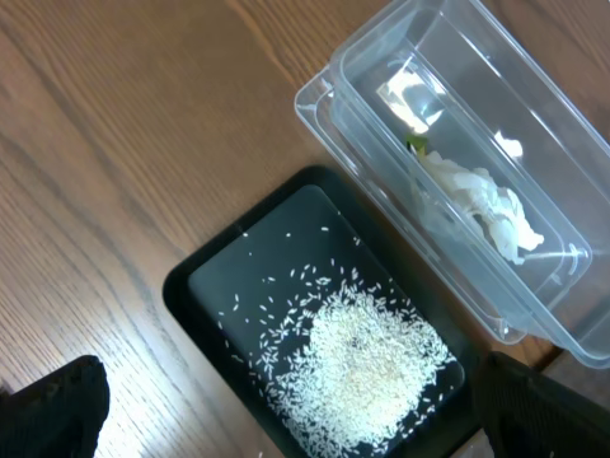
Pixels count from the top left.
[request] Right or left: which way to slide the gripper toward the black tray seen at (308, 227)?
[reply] right
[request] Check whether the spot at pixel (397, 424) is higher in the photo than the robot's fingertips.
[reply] no
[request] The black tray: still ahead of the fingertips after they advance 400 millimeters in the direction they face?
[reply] no
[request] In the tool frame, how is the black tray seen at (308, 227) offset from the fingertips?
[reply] right 19 millimeters, down 102 millimeters, forward 290 millimeters
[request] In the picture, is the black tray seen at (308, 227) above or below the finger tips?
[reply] above
